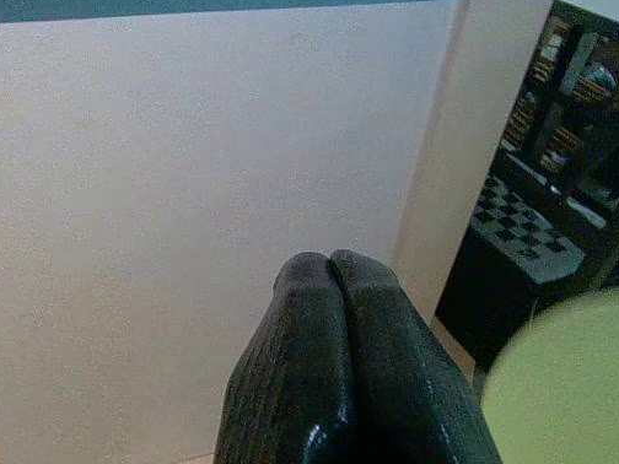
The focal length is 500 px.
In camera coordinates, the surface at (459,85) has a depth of 523 mm.
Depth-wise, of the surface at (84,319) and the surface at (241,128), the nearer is the surface at (241,128).
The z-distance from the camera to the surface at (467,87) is 530 mm.
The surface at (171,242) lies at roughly 524 mm from the camera.
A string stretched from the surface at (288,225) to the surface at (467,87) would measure 240 mm.
